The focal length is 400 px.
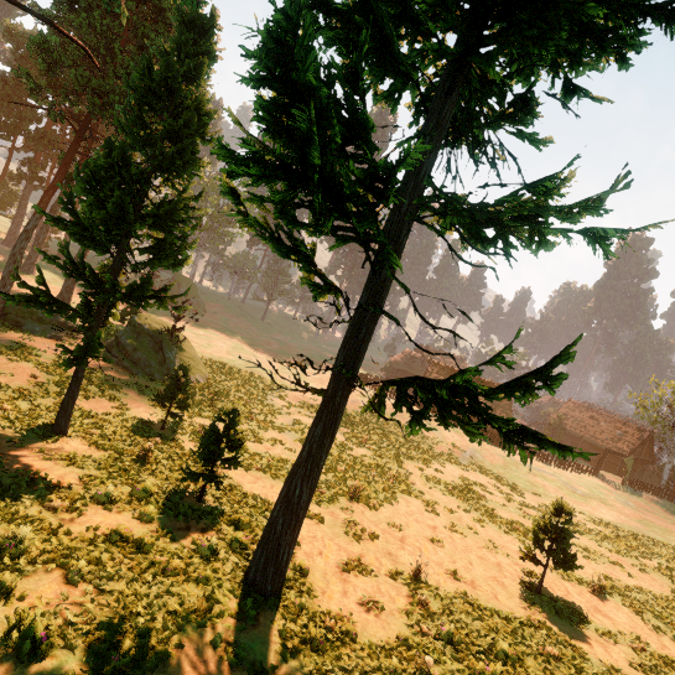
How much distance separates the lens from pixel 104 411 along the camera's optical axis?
19521 millimetres

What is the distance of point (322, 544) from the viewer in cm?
1464

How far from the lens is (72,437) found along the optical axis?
48.3 feet

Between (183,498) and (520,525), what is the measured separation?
63.2ft

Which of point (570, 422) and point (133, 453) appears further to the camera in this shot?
point (570, 422)

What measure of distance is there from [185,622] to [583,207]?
40.1 feet

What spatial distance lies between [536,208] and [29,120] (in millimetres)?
60603

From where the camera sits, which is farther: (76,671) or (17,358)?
(17,358)

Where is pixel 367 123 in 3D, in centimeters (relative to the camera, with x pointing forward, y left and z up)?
(804, -62, 450)

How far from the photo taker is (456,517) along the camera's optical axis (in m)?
21.6

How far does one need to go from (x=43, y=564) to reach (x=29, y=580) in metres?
0.48

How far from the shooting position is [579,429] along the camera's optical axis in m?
63.5

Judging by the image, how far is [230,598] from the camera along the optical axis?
32.1ft

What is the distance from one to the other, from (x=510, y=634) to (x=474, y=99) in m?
15.9

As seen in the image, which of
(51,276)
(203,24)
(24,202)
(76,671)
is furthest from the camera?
(24,202)

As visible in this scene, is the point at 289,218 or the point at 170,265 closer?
the point at 289,218

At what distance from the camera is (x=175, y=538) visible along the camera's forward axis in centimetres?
1119

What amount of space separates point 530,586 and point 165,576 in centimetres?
1382

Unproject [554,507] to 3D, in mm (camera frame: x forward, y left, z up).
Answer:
(15811, -8373, -6501)

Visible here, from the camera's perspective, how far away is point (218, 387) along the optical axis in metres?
31.0

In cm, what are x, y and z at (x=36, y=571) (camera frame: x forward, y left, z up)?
(817, 602, -465)

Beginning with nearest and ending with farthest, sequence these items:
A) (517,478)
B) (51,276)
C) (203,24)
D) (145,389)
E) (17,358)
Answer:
1. (203,24)
2. (17,358)
3. (145,389)
4. (517,478)
5. (51,276)

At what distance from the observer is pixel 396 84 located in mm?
10223
